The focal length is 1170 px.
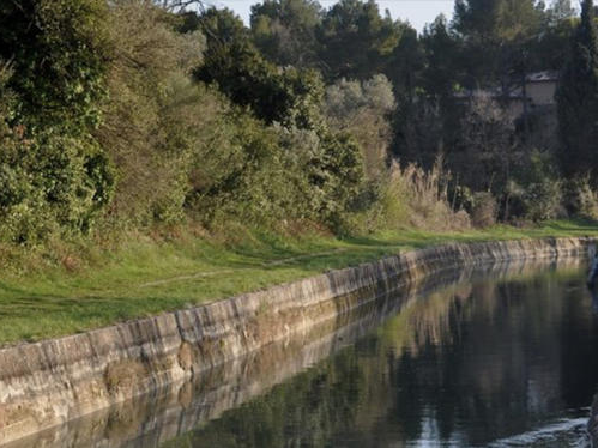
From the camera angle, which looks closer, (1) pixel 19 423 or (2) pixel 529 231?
(1) pixel 19 423

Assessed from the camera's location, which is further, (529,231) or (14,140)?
(529,231)

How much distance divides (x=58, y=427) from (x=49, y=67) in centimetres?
855

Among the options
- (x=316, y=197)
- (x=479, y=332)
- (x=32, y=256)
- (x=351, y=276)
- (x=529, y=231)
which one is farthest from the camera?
(x=529, y=231)

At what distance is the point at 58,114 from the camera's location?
24.7 metres

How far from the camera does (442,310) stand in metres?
37.7

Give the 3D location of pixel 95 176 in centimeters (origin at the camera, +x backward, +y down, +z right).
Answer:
(-2720, -109, -470)

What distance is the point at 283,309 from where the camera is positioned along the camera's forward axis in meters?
31.3

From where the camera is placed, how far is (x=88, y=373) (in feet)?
67.9

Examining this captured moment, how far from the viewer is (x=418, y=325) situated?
34.1 metres

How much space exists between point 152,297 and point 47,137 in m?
4.25

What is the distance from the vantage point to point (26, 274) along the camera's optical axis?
2655 cm

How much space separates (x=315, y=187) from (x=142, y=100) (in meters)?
18.2

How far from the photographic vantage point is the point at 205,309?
2595cm

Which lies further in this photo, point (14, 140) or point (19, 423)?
point (14, 140)

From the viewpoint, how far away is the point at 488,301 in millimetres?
40280

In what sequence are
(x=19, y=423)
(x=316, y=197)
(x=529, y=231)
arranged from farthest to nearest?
(x=529, y=231), (x=316, y=197), (x=19, y=423)

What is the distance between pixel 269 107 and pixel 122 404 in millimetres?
27250

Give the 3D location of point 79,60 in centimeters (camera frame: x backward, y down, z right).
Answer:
(-2458, -341, -457)

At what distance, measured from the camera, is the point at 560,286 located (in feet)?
148

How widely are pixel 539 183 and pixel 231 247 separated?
38.7m

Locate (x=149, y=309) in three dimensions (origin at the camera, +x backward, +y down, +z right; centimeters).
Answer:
(-2442, 178, -311)

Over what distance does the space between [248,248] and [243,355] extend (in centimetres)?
1358
